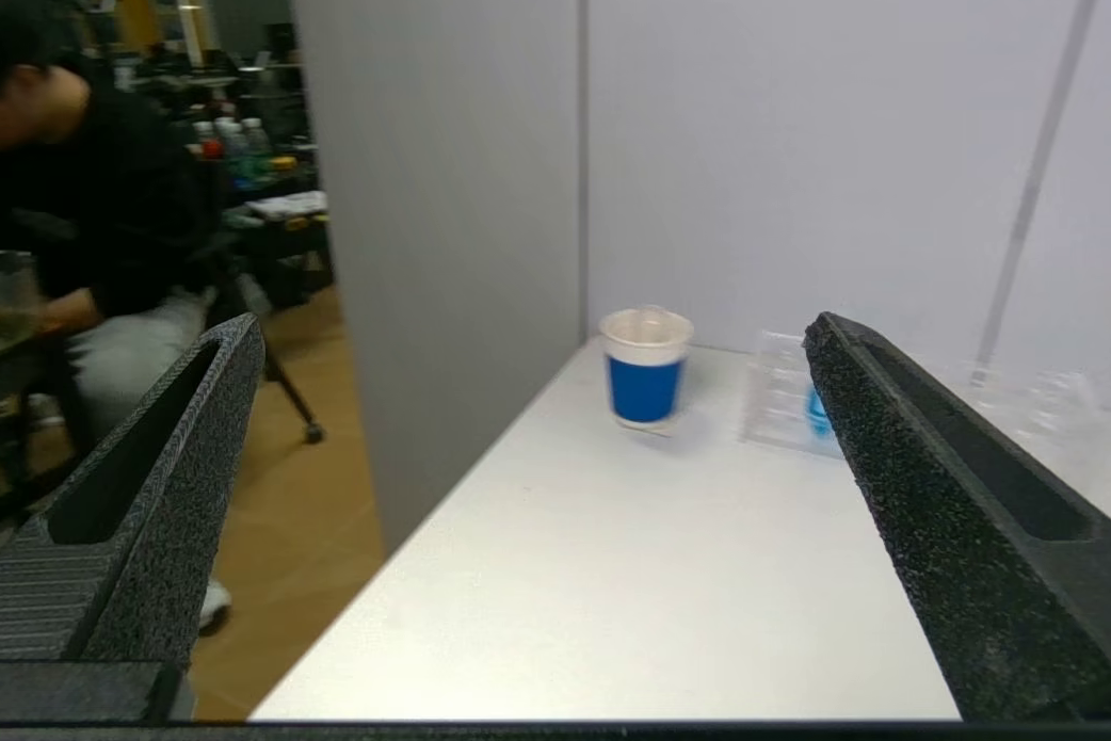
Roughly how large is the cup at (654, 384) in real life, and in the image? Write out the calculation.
Actual span ~ 11.2 cm
Endpoints: (643, 307), (660, 426)
Span in pixels = sqrt((660 - 643)**2 + (426 - 307)**2) = 120 px
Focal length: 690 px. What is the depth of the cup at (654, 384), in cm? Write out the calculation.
Distance = focal length * actual span / span in pixels = 690 * 11.2 / 120 = 64.4 cm
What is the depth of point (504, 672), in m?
0.41
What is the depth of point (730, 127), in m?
0.68
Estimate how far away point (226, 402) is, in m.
0.10
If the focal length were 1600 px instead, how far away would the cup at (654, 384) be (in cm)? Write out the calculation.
Distance = focal length * actual span / span in pixels = 1600 * 11.2 / 120 = 149.3 cm
